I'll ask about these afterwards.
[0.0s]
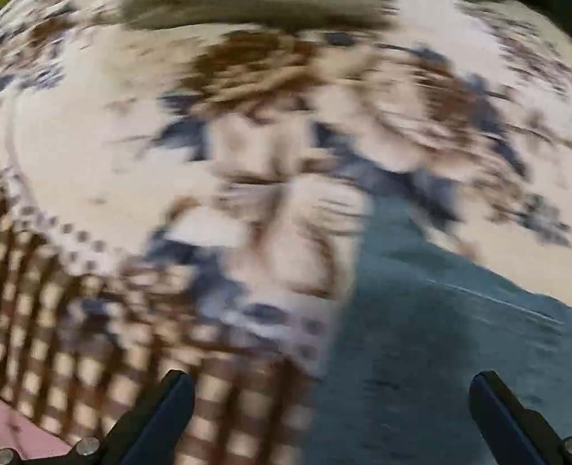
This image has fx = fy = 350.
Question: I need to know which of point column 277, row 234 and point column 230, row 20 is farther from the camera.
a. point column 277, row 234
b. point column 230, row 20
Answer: b

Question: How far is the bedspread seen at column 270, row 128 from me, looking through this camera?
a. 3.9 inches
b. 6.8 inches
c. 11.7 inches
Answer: c

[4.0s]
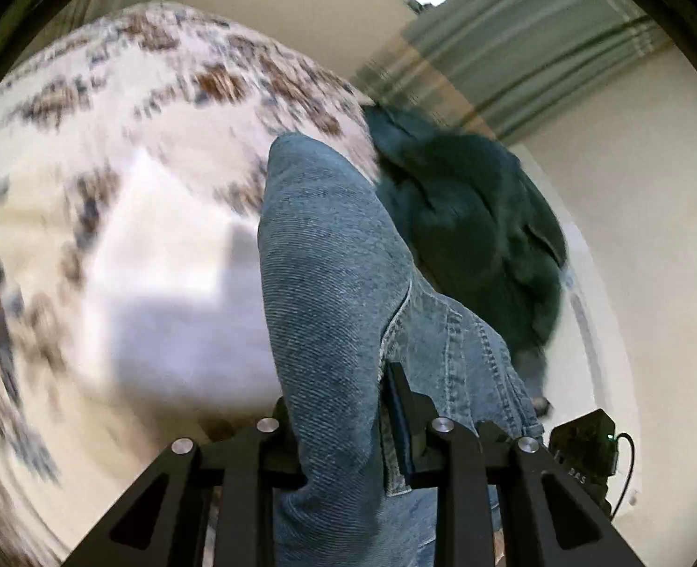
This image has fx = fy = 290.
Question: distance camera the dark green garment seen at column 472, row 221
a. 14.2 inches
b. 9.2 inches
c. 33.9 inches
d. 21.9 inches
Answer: d

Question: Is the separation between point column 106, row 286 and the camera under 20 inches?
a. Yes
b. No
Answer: a

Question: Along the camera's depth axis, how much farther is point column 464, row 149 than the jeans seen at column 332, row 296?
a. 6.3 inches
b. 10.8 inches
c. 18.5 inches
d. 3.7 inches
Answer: c

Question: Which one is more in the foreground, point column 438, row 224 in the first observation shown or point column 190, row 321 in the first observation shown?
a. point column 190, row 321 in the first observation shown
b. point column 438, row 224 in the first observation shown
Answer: a

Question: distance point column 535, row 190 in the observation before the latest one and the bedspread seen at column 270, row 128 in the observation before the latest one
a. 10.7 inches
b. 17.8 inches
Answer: a

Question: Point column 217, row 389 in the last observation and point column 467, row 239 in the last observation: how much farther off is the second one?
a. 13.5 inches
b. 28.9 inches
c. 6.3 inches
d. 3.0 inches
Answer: a

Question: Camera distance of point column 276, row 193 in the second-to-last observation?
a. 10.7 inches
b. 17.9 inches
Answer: a

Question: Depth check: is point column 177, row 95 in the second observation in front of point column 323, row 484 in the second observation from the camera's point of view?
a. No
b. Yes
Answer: a

